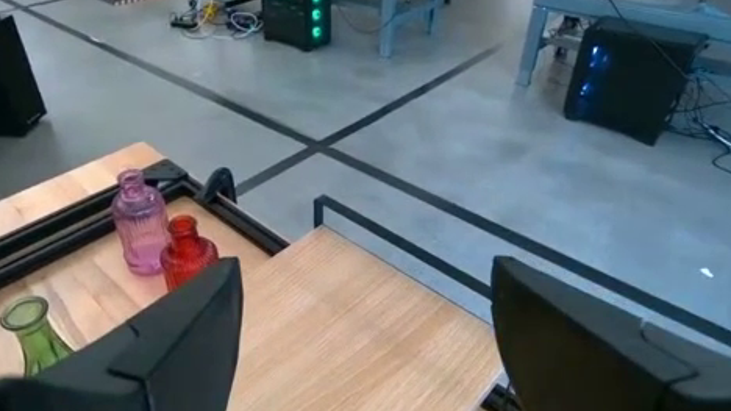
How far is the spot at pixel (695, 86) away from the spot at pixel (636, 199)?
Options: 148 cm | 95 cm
95 cm
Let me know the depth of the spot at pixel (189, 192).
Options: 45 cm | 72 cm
72 cm
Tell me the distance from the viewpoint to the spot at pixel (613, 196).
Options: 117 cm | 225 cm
225 cm
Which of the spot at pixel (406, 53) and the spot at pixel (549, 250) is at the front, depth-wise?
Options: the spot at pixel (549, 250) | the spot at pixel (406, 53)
the spot at pixel (549, 250)
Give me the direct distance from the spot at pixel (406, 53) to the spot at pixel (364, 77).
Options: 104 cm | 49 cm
49 cm
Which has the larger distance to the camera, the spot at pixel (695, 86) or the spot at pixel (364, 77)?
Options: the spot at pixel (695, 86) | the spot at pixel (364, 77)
the spot at pixel (364, 77)
